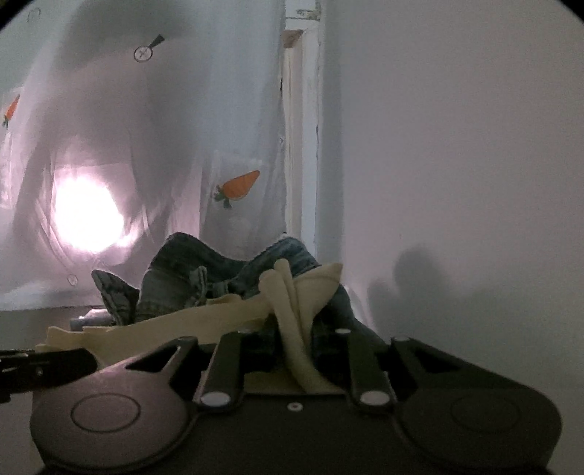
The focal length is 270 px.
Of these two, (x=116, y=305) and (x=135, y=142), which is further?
(x=135, y=142)

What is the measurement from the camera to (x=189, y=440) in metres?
0.04

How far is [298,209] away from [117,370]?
0.34 meters

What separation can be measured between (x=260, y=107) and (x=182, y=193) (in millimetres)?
160

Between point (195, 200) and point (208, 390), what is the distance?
0.35 meters

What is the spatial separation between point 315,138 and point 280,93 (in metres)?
0.08

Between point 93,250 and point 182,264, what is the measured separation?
0.33 metres

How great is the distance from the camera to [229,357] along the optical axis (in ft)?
0.25

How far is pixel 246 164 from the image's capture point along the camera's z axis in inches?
13.58

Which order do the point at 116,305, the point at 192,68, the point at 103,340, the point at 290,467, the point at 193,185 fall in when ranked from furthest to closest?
the point at 193,185, the point at 192,68, the point at 116,305, the point at 103,340, the point at 290,467

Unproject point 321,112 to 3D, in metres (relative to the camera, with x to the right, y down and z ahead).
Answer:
(0.030, -0.184, 0.313)

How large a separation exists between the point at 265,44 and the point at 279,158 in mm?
160

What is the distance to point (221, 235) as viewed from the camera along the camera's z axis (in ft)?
1.25

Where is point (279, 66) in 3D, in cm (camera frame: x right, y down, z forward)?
(-2.4, -24.3, 28.5)

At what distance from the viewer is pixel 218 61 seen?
0.888 ft

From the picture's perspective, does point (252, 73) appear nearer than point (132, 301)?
No

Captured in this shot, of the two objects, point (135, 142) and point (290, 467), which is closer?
point (290, 467)

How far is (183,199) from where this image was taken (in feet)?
1.18

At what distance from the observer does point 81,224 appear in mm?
343

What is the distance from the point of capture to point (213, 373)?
0.217ft

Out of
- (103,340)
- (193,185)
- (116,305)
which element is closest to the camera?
(103,340)

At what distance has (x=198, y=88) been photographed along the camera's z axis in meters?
0.28

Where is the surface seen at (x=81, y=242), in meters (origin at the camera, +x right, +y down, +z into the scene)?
(-0.370, -0.025, 0.358)
